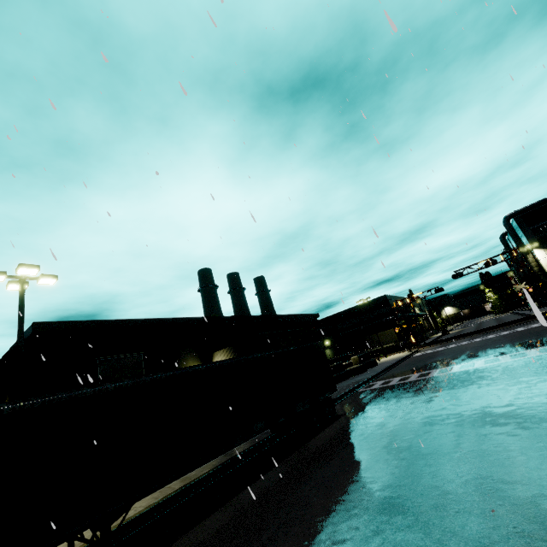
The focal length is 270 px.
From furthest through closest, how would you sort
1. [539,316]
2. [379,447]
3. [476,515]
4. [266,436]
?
[266,436]
[379,447]
[476,515]
[539,316]

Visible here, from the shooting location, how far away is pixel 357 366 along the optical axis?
31281 mm

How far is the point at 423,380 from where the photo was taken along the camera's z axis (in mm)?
17719

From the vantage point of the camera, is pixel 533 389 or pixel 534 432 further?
pixel 533 389

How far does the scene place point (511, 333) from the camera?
1142 inches

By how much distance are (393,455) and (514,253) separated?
40.1 meters

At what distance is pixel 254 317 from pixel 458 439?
3093 cm

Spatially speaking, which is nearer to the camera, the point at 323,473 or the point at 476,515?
the point at 476,515

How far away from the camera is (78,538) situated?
269 inches

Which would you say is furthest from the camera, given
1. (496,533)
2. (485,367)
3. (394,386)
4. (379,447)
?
(394,386)

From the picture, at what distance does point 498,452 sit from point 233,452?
33.5ft

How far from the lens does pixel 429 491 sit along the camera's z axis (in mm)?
5723

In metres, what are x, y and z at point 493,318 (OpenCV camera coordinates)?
(62.87, 12.82, 78.12)

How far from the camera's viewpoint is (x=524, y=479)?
17.1 ft

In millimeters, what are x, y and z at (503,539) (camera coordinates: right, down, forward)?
(3398, 3928, 4035)

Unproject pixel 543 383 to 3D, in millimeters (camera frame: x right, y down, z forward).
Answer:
(10252, 4176, 10398)

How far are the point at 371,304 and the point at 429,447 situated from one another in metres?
51.4

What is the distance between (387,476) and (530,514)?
10.1 ft

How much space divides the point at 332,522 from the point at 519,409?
23.5 ft

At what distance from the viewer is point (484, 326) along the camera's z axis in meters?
55.7

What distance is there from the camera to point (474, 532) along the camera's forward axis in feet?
14.2

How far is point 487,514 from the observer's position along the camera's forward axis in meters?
4.63

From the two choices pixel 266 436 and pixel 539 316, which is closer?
pixel 539 316
